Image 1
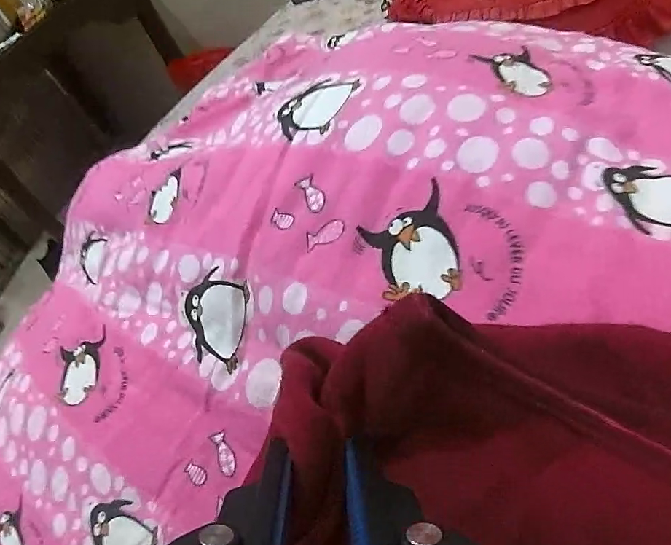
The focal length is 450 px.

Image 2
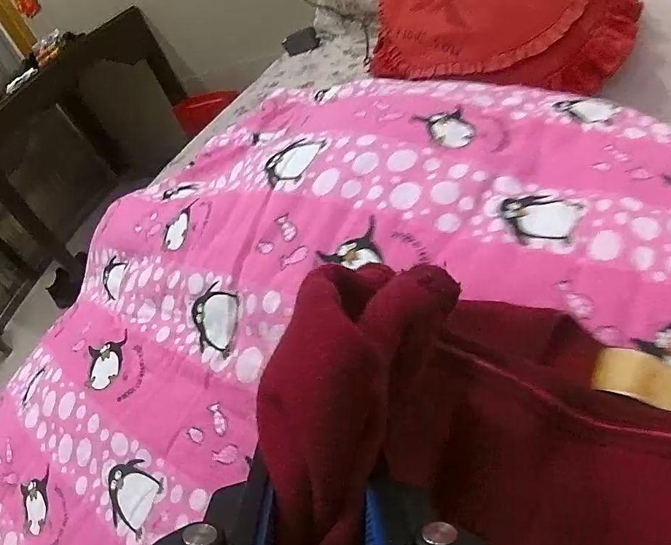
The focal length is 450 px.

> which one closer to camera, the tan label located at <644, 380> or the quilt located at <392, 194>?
The tan label
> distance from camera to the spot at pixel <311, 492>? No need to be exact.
Roughly 8 cm
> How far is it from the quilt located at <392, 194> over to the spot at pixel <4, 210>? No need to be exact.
Roughly 217 cm
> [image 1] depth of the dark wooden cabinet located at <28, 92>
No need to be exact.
Roughly 170 cm
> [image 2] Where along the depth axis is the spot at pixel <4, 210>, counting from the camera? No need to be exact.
Roughly 172 cm
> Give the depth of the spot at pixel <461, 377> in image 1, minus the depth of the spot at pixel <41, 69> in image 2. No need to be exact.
-106 cm
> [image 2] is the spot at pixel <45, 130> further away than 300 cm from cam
No
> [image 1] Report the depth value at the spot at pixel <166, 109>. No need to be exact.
Roughly 178 cm
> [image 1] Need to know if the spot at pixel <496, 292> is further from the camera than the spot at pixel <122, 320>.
No
